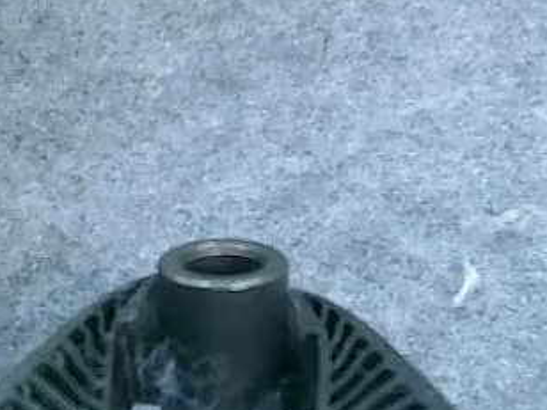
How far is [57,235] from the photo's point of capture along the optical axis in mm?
211

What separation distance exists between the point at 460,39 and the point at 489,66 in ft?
0.04

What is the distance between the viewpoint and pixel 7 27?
23.6cm

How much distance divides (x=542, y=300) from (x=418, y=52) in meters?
0.07

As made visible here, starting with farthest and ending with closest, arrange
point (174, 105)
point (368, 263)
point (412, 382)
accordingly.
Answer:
point (174, 105)
point (368, 263)
point (412, 382)

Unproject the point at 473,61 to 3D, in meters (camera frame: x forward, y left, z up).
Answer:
(0.218, -0.055, 0.039)

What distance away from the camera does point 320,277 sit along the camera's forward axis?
0.656ft

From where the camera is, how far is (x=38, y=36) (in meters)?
0.23

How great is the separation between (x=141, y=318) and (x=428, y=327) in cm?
9.7

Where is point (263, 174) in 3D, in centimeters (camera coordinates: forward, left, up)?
(21.1, 0.3, 0.8)

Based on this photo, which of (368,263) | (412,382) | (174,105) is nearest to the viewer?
(412,382)

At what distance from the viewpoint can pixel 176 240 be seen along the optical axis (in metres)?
0.21

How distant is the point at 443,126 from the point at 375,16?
0.04 m

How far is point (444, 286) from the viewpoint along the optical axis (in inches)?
7.74

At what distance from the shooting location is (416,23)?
8.81 inches

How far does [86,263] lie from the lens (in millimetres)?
207

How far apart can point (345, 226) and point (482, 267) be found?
0.114ft

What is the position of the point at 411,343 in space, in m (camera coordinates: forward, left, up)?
(0.193, -0.033, -0.033)

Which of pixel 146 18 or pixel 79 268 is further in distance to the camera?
pixel 146 18

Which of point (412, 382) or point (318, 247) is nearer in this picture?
point (412, 382)

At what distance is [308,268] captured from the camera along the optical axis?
20.1 cm

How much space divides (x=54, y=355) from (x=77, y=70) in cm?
13.8

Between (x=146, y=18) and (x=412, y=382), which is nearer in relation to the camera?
(x=412, y=382)
